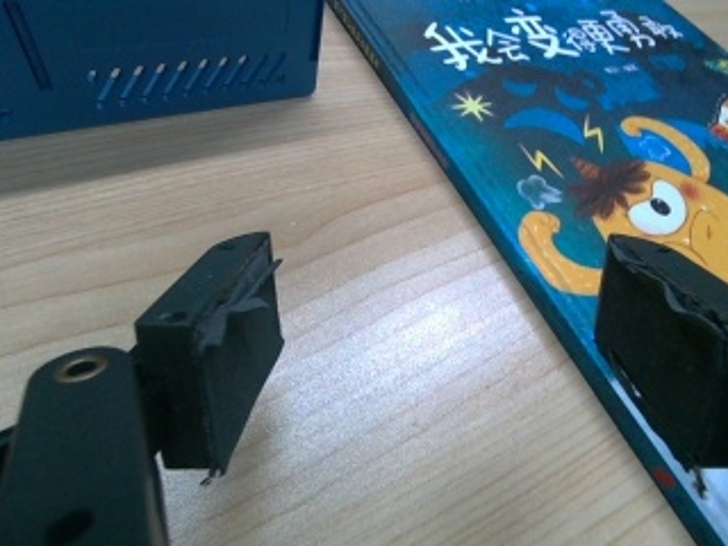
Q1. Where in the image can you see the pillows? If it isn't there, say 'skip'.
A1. skip

Q2. depth from camera for point (604, 214)
A2. About 17.4 cm.

Q3. How far is point (119, 58) from where the picture was taken?
A3. About 15.5 cm.

Q4. the book @ (633, 149) or point (606, 424) nearer to camera
If it isn't there, say 'skip'.
A4. Point (606, 424).

